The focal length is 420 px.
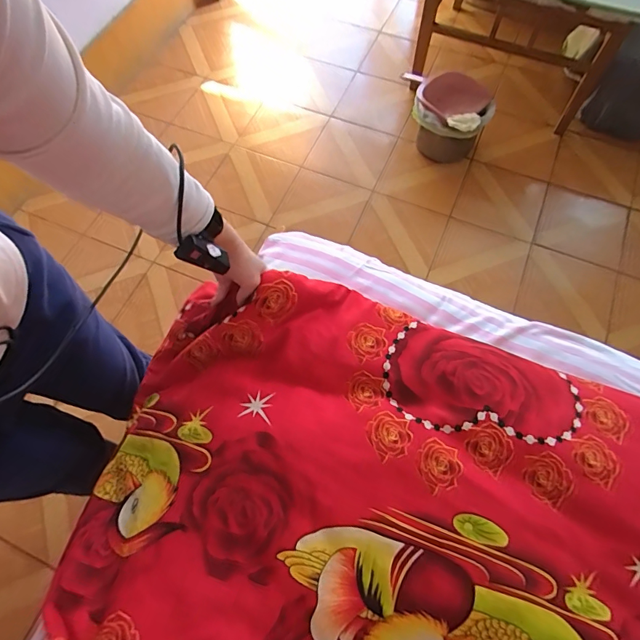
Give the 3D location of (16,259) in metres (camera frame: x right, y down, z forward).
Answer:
(-0.318, -0.064, 0.438)

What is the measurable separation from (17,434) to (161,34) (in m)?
1.744

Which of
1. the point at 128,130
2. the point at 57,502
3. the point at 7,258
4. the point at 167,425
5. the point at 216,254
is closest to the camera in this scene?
the point at 128,130

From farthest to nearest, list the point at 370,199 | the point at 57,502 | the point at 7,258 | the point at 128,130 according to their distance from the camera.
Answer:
the point at 370,199
the point at 57,502
the point at 7,258
the point at 128,130

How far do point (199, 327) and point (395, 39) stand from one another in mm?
1643

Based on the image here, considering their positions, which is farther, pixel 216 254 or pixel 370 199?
pixel 370 199

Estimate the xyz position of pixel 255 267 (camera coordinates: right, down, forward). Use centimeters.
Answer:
(-9.7, -7.8, 62.2)

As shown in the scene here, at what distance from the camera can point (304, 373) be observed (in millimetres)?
650

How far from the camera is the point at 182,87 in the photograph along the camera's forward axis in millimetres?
1686

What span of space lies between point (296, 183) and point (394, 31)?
848 mm

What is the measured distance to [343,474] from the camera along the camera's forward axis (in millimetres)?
584

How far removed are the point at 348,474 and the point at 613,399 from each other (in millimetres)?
450

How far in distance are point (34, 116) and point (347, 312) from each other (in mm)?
498

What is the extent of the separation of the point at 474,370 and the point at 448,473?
0.168 m

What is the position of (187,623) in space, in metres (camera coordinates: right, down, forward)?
(-0.165, 0.377, 0.519)

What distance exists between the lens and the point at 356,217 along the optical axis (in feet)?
4.972

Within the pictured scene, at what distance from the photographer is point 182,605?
20.75 inches

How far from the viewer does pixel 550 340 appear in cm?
78.8

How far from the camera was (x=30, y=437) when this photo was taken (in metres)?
0.636

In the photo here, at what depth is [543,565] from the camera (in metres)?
0.553

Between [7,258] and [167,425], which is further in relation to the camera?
[167,425]

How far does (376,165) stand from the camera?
61.36 inches

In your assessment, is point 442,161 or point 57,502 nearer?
point 57,502
